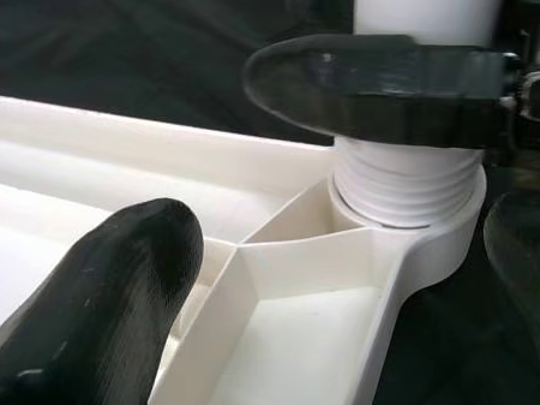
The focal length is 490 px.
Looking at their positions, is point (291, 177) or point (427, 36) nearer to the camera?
point (427, 36)

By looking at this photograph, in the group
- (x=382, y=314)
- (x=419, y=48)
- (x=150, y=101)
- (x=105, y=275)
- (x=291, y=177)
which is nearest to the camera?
(x=105, y=275)

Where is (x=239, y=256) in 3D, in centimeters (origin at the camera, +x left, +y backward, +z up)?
(1.1, -18.1, -1.9)

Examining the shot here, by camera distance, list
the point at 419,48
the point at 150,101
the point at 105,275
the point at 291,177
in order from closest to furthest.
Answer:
the point at 105,275, the point at 419,48, the point at 291,177, the point at 150,101

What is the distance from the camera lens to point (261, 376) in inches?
6.86

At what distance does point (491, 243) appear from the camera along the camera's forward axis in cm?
9.6

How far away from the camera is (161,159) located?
0.825 ft

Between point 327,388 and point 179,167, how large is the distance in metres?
0.133

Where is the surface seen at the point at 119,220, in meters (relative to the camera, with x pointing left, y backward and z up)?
(0.025, -0.083, -0.003)

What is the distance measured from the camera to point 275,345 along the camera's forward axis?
180mm

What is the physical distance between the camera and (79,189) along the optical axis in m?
0.264

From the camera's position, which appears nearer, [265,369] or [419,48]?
[419,48]

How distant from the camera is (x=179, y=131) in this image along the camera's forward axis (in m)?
0.233

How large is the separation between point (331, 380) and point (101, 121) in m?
0.171

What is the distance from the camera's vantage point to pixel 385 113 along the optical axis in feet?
0.366

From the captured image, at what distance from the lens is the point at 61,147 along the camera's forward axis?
11.13 inches

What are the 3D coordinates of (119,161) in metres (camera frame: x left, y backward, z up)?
(0.081, -0.267, 0.022)

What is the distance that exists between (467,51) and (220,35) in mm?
279

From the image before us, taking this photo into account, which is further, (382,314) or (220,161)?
(220,161)

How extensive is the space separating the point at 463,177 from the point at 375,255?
0.136 ft

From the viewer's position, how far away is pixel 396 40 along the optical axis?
11.1 cm

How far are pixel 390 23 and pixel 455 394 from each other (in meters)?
0.132

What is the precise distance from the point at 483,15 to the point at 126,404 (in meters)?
0.112
